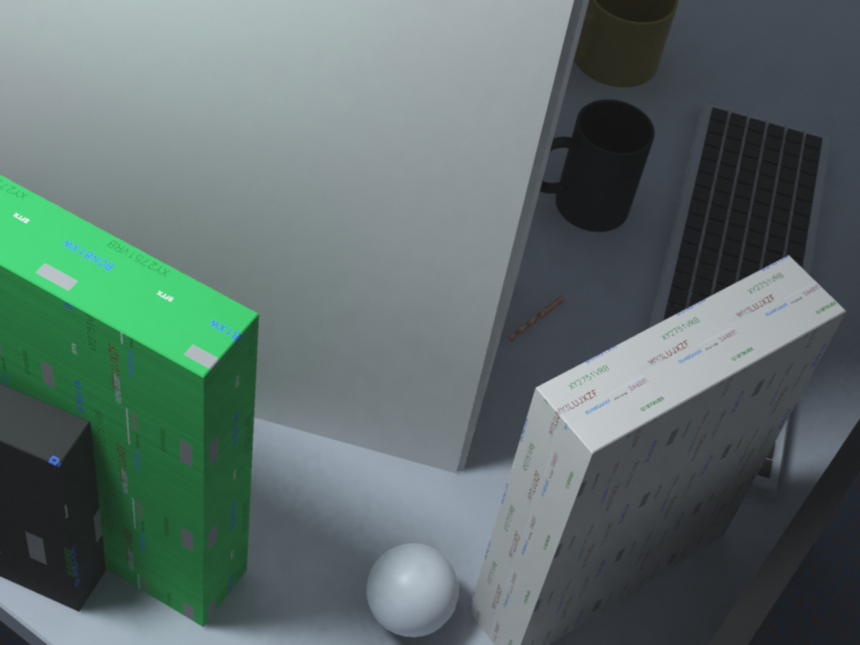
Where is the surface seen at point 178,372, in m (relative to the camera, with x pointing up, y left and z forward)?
(-0.028, 0.142, 0.833)

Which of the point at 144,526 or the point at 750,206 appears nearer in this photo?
the point at 144,526

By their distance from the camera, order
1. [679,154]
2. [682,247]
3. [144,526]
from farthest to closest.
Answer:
[679,154], [682,247], [144,526]

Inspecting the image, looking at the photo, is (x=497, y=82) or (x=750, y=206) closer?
(x=497, y=82)

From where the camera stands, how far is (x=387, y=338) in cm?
106.1

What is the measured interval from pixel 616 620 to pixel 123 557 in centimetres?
36.7

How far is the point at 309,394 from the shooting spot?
1.136 m

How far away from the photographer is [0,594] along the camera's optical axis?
3.474ft

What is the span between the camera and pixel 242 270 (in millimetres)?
1042

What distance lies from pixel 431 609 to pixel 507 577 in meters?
0.062

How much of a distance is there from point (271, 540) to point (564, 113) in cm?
55.7

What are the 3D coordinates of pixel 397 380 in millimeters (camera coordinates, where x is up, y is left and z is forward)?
(-43, 24, 1096)

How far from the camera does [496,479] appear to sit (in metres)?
1.171

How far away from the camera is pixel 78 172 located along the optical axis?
1.005 metres

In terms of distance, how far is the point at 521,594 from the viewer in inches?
39.62

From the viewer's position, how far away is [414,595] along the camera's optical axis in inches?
40.56

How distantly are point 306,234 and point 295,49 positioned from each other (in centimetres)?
16.1
